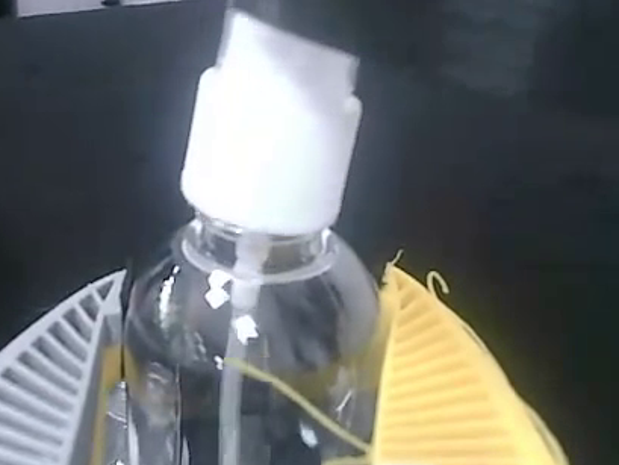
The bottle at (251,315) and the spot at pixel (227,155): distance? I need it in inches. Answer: 1.0
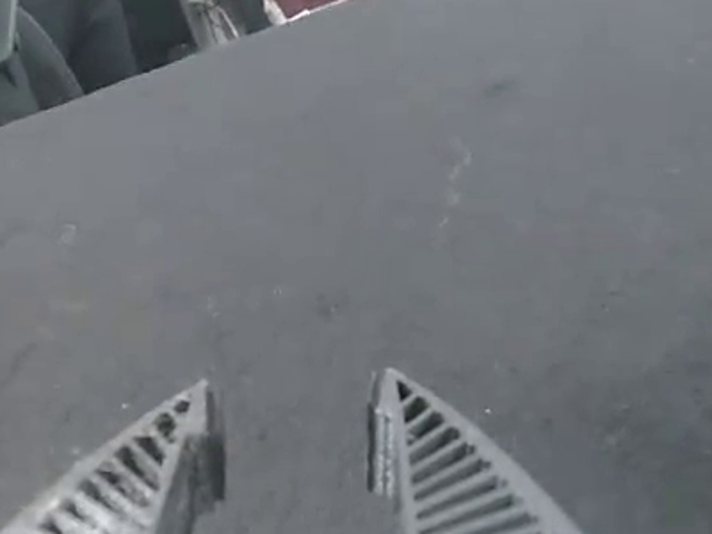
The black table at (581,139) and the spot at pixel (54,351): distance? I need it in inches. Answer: 8.4
